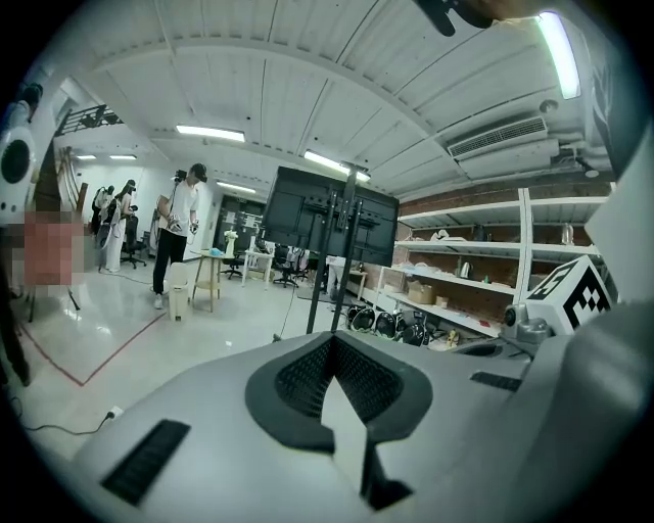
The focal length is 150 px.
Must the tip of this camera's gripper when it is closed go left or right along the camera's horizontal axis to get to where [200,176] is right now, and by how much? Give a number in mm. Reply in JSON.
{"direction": "left", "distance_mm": 1518}

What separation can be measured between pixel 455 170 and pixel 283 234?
2.97 meters

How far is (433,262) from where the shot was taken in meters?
2.38

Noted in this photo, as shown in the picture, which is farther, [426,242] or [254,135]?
[254,135]

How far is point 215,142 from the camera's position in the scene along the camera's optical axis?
2179 millimetres

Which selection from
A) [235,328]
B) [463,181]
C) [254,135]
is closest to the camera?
[235,328]

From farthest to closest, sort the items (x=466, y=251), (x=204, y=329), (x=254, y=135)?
(x=254, y=135) → (x=466, y=251) → (x=204, y=329)

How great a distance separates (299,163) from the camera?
2884 millimetres

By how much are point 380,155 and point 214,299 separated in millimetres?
3642

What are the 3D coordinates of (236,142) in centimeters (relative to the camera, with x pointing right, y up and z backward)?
(-184.0, 227.4, -237.3)

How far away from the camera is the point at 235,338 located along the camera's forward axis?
127.9 cm

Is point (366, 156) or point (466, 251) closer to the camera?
point (466, 251)

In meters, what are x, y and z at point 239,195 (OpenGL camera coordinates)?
(-3.011, 2.065, -4.563)

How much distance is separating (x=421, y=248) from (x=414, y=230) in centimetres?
62.1

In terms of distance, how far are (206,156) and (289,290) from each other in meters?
4.15

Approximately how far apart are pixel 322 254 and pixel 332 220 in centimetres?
28.1

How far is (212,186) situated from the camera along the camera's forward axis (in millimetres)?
3995

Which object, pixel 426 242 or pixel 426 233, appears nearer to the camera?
pixel 426 242

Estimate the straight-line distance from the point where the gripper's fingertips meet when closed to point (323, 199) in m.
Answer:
1.22

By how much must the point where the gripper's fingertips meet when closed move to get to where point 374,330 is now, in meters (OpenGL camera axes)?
(0.610, -0.959, -1.861)

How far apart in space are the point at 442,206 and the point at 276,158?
334.1 centimetres

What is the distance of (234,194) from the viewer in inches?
178.40

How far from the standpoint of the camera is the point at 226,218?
4.52m

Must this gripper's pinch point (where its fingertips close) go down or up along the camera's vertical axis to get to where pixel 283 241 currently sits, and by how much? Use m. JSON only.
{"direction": "up", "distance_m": 0.179}

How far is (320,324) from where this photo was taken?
213.7 cm

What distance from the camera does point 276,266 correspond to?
4087 millimetres

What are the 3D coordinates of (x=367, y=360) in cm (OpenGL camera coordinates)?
(1.9, -5.2, -6.8)
